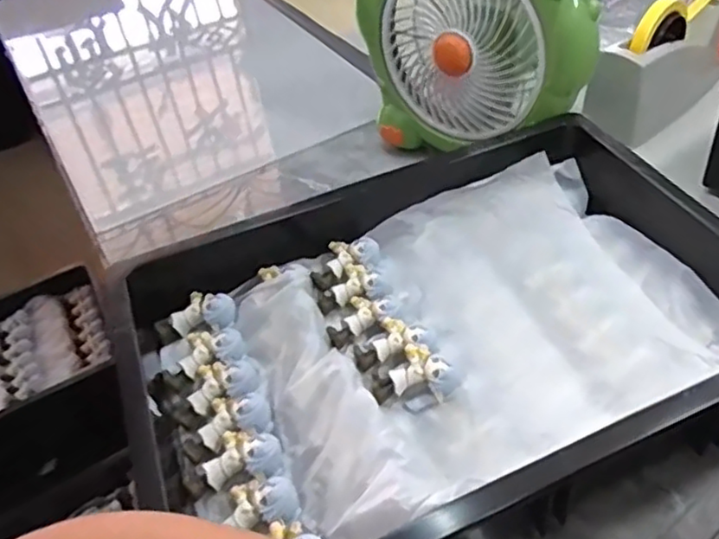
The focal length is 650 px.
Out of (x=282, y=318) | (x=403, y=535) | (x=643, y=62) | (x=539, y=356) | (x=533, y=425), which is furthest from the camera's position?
(x=643, y=62)

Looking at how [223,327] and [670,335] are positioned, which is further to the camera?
[223,327]

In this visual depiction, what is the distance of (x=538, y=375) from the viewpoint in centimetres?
47.6

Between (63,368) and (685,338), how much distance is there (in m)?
1.437

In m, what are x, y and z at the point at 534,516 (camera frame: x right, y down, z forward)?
(0.100, 0.141, 0.372)

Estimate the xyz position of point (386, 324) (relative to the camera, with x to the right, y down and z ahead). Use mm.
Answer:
(22, 43, 513)

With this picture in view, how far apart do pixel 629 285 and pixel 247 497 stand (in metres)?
0.336

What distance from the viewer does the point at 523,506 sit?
35.7 cm

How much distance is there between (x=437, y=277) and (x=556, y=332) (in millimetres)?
111

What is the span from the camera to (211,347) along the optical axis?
52.7cm

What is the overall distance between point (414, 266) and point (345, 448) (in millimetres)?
190

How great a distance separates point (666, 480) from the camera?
445 mm

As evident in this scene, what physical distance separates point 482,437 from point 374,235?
0.731 feet

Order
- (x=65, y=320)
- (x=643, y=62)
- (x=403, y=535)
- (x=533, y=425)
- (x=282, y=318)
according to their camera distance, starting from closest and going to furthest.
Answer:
(x=403, y=535), (x=533, y=425), (x=282, y=318), (x=643, y=62), (x=65, y=320)

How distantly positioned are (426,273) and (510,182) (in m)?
0.124

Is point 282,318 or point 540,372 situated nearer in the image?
point 540,372

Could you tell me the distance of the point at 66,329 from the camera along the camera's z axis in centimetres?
164.8

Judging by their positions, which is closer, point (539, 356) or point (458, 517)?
point (458, 517)

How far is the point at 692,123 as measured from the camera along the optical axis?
743 millimetres

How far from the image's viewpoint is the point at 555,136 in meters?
0.608

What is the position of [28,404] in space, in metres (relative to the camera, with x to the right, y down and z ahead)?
(-0.660, 0.269, 1.364)

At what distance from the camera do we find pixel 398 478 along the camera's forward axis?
1.314 ft

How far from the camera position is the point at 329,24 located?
170.5 centimetres
